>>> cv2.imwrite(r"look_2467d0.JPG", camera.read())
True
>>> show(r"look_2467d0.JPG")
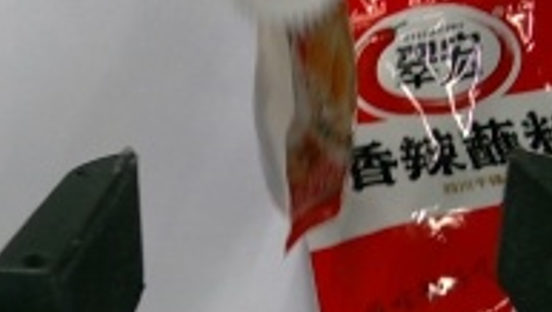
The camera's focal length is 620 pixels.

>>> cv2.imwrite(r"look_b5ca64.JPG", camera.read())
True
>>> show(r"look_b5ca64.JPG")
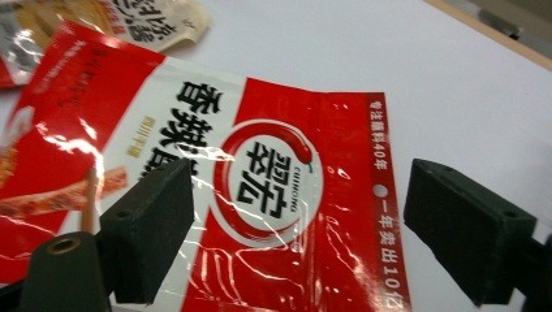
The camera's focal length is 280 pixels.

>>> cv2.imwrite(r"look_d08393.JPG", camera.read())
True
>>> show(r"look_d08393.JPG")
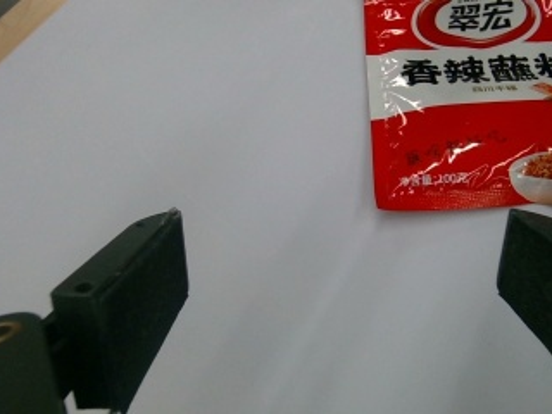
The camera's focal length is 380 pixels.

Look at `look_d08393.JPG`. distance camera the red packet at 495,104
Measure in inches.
8.3 inches

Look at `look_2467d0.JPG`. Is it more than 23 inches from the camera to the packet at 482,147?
no

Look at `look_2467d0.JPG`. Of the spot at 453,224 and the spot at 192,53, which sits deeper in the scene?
the spot at 192,53

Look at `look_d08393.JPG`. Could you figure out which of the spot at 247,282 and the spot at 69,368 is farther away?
the spot at 247,282

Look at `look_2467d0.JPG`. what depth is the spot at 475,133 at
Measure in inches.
11.3 inches

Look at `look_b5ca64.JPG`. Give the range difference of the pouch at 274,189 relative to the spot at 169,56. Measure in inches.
-1.7 inches

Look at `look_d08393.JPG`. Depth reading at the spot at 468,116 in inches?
8.3 inches

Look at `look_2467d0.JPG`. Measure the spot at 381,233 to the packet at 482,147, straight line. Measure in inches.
2.5 inches

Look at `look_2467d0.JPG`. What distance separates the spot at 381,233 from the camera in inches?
10.5 inches

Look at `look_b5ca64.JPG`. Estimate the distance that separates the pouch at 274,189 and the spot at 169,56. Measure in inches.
4.8 inches

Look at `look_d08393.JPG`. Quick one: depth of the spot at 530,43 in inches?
9.2 inches

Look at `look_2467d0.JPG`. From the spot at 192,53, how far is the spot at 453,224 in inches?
6.6 inches

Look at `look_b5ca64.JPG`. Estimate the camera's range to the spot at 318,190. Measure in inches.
6.3 inches

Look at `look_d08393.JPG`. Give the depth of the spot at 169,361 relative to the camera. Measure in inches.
8.3 inches

